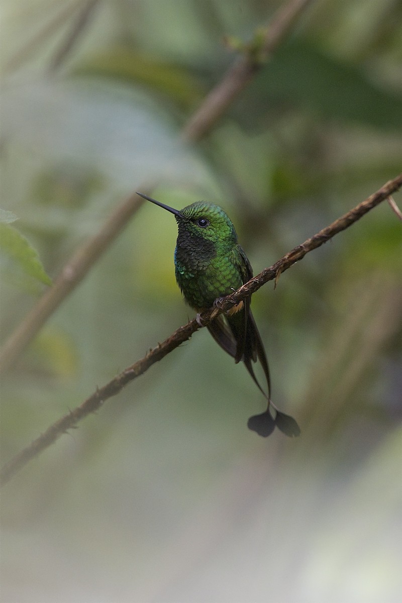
The distance between the camera and the green hummingbird at column 216, row 281 comes out to 33.0 centimeters.
The distance separating the surface at column 301, row 282 and the green hummingbird at column 216, row 281 is roughly 16.6 centimeters.
The surface at column 311, row 462 lies at roughly 44.2 centimeters from the camera.
By my estimate, the surface at column 214, row 449 is 46.2 centimeters from the camera.
Taking depth into account, the surface at column 214, row 449 and the surface at column 311, row 462 are 4.8 centimeters apart.
Measured from the camera, the surface at column 98, row 358 is 47.4 centimeters away.
The distance from the camera to the surface at column 301, row 282 is 48.9 centimeters.
